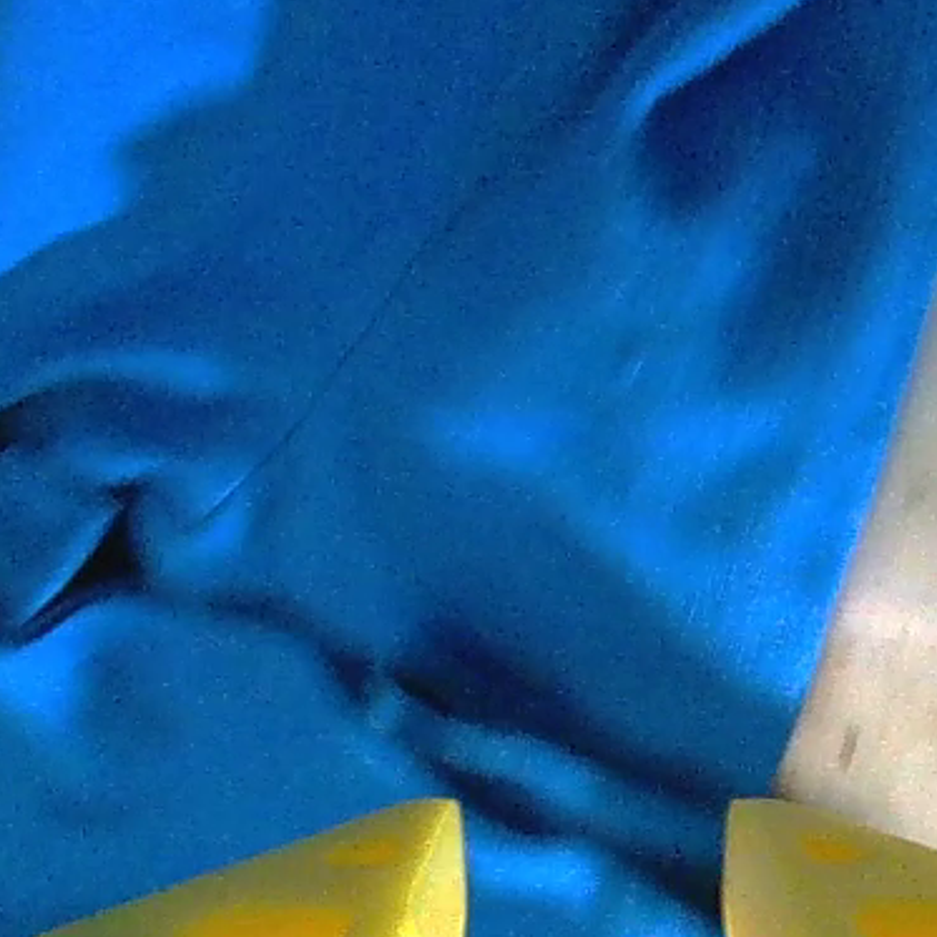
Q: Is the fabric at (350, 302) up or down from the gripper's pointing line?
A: Up.
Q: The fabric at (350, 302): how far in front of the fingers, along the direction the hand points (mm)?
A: 57 mm.
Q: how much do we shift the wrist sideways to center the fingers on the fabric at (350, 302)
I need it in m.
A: Left: 0.031 m.
